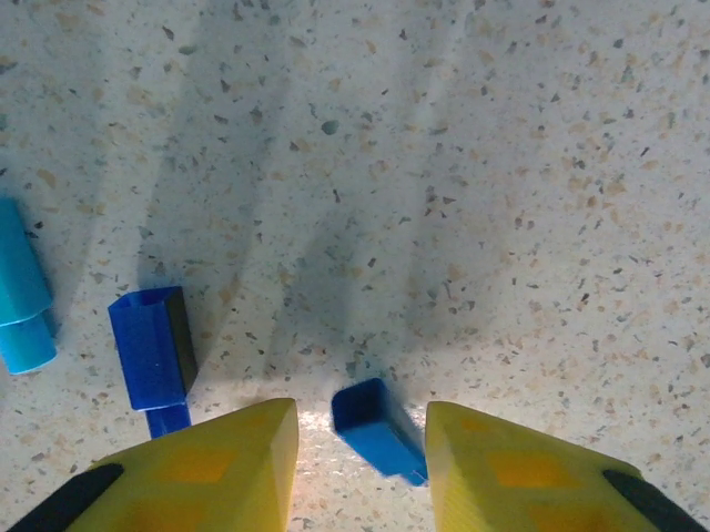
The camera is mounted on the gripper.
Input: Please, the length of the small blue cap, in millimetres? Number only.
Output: 32
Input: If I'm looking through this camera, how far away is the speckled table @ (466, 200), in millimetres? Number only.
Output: 100
